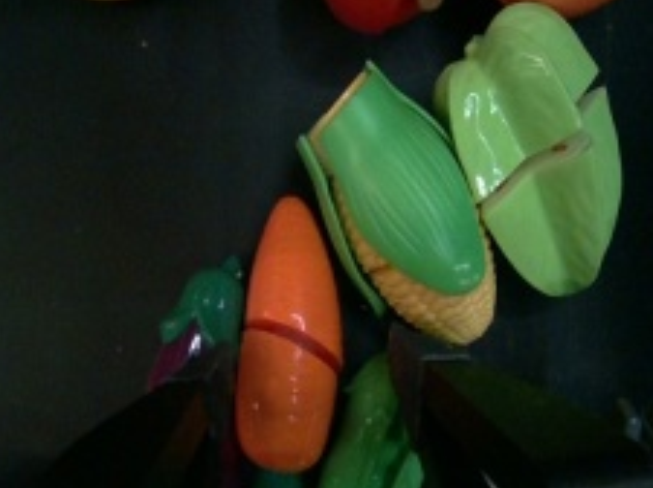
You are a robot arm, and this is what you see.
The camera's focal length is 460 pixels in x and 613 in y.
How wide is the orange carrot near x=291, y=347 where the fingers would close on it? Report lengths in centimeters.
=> Maybe 3.3 cm.
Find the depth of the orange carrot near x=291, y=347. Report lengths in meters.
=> Approximately 0.150 m.
